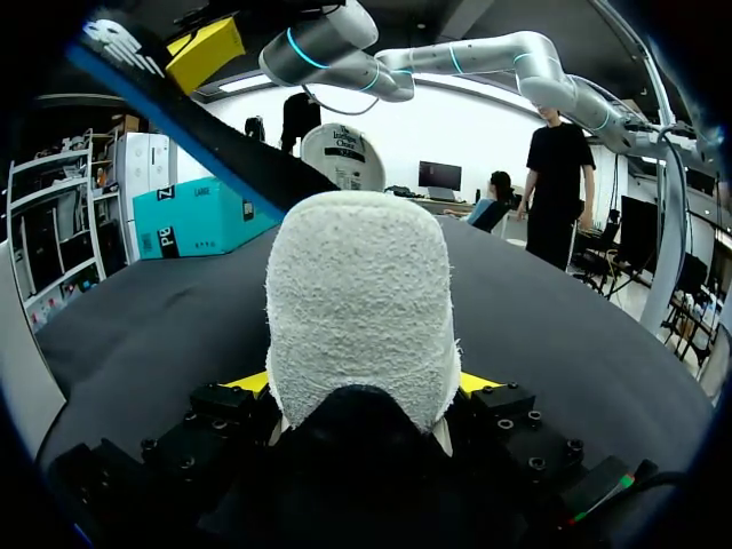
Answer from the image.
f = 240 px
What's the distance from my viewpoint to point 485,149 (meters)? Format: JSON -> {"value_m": 2.81}
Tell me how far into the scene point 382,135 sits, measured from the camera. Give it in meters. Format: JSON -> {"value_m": 2.81}
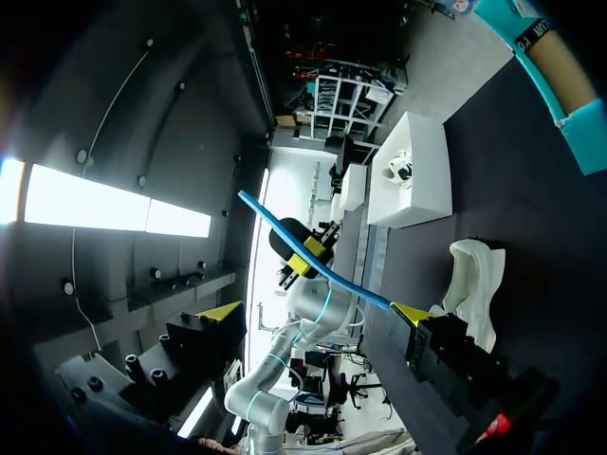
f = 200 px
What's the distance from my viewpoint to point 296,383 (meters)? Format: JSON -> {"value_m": 3.78}
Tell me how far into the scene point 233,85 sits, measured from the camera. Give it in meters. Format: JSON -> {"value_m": 2.72}
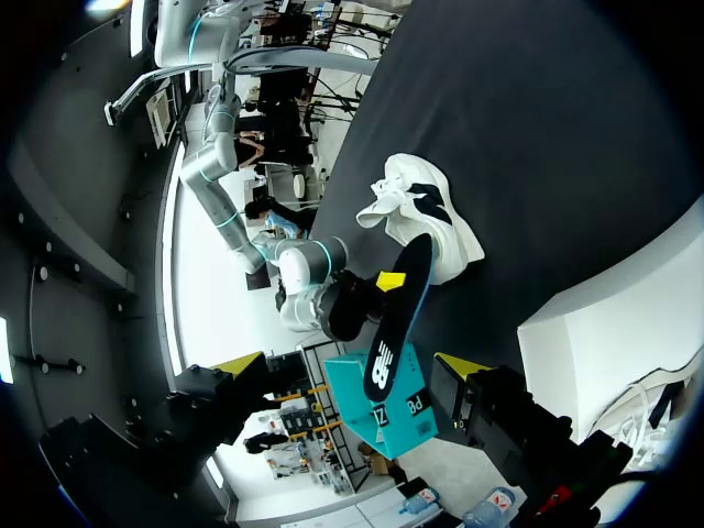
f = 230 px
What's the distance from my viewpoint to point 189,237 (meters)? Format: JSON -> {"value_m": 3.14}
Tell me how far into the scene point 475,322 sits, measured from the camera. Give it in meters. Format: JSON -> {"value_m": 0.37}
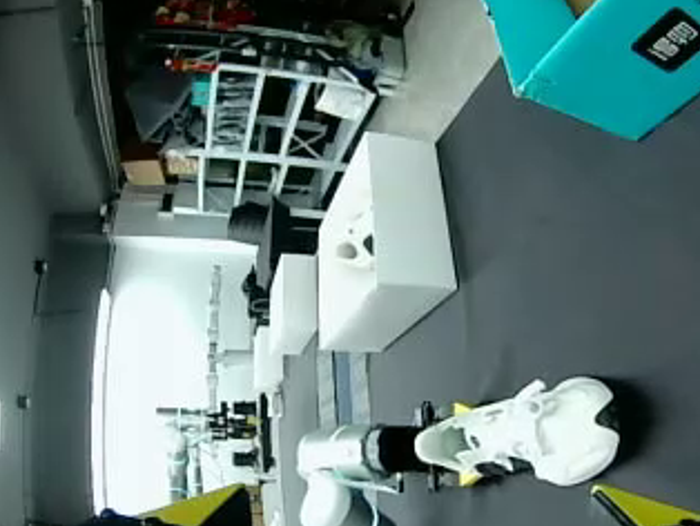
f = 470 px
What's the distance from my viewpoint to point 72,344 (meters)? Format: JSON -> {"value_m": 4.43}
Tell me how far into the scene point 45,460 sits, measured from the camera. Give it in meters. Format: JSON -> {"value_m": 3.89}
